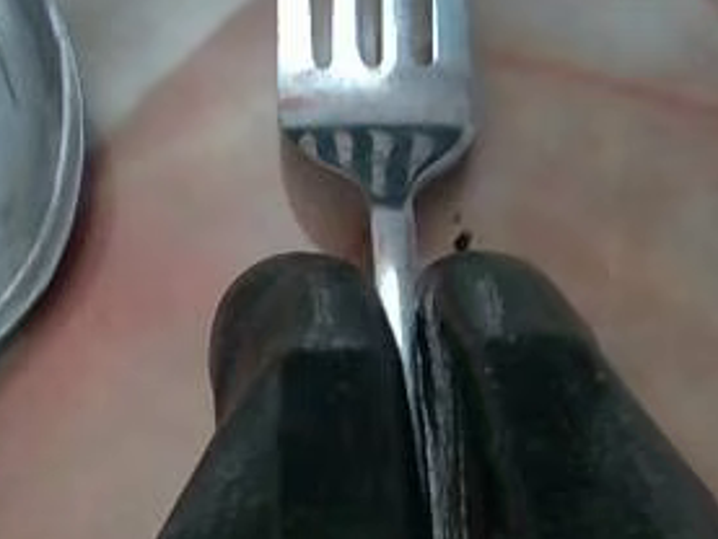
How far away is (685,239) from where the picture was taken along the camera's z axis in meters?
0.118

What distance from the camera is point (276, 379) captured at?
7.5 centimetres

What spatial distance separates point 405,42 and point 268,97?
1.7 centimetres

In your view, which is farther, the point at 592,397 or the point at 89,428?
the point at 89,428

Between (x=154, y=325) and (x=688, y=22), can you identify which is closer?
(x=154, y=325)

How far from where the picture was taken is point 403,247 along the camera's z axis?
114mm

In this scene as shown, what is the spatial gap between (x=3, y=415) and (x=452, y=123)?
0.059 meters

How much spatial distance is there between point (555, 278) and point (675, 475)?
0.050 metres

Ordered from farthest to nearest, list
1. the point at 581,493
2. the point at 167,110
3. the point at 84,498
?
the point at 167,110
the point at 84,498
the point at 581,493

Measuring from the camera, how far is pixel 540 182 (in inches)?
4.73

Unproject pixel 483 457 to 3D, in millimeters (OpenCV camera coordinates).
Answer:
(8, 12, 69)

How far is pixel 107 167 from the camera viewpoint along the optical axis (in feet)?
0.386

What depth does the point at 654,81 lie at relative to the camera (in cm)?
12.8

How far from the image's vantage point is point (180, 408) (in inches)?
4.14

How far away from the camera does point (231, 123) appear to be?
121 mm

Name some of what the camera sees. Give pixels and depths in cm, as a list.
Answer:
- fork (377, 104): 12.1 cm

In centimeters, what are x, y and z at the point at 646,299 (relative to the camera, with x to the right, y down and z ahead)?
(3.1, 0.3, 11.4)
